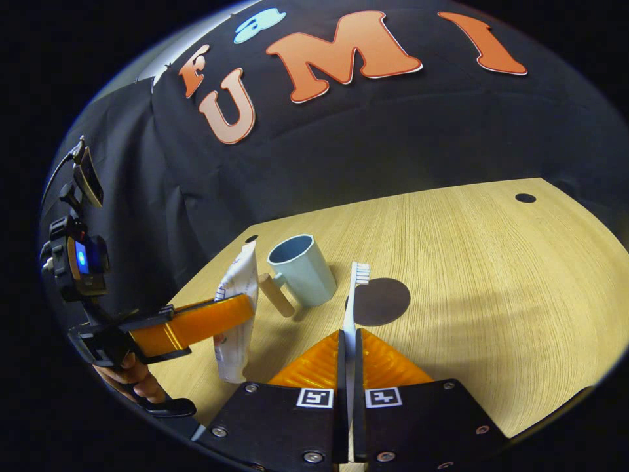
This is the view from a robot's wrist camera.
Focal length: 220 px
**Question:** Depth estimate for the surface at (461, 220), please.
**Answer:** From the lens, the surface at (461, 220) is about 32 cm away.

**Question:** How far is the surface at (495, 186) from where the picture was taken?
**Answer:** The distance from the camera to the surface at (495, 186) is 36 cm.

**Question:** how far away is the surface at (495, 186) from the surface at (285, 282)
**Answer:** Between the surface at (285, 282) and the surface at (495, 186), the distance is 54 cm.

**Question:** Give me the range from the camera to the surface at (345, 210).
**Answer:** Seen from the camera, the surface at (345, 210) lies at a depth of 59 cm.

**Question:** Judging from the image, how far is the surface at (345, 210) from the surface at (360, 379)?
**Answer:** The distance from the surface at (345, 210) to the surface at (360, 379) is 54 cm.

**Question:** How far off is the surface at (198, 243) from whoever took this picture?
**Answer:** The estimated depth of the surface at (198, 243) from the camera is 99 cm.

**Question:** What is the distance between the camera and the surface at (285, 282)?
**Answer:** The image puts the surface at (285, 282) at a depth of 28 cm.

